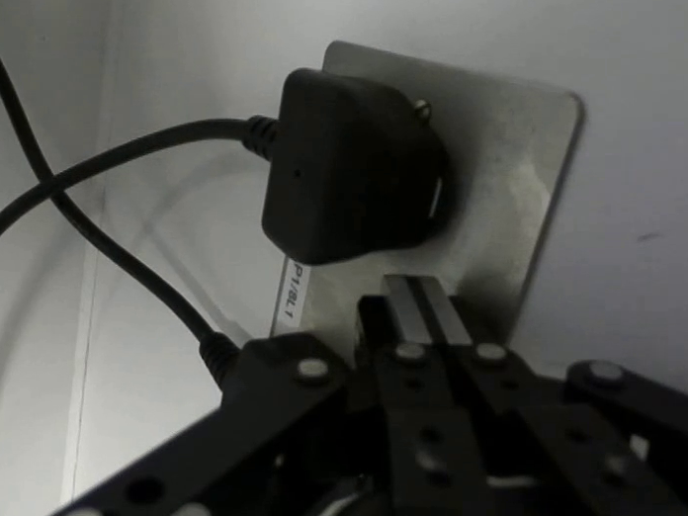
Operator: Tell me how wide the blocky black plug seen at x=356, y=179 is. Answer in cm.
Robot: Roughly 4.6 centimetres.
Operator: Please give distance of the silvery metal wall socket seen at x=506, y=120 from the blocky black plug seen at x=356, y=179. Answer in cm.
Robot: approx 3.7 centimetres
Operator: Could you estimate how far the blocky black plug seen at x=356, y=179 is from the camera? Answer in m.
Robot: 0.164 metres.
